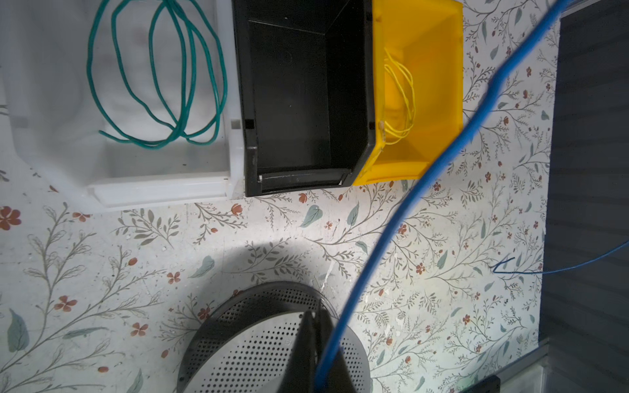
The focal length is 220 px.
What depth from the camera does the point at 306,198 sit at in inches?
10.77

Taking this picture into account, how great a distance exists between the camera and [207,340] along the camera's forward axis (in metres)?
0.217

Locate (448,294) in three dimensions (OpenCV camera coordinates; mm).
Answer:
(236, 160, 388)

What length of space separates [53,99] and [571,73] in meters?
0.839

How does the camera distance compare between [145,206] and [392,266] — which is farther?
[392,266]

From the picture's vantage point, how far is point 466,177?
381mm

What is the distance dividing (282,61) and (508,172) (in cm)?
45.6

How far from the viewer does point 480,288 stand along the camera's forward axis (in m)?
0.421

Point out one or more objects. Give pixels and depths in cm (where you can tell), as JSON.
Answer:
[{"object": "blue wire", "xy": [409, 204]}, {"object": "black bin", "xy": [244, 86], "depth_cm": 16.3}]

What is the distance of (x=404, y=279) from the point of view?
0.346 meters

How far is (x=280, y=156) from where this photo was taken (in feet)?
0.831

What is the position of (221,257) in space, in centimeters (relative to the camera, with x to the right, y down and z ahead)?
(-10.2, 6.3, 24.2)

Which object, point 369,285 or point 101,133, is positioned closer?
point 101,133

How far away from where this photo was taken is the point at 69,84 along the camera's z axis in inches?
6.06

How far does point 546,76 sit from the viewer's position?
0.446m

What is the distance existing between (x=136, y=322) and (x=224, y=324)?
0.084 meters

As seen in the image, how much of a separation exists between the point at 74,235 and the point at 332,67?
294 millimetres

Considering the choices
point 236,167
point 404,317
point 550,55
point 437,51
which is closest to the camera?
point 236,167
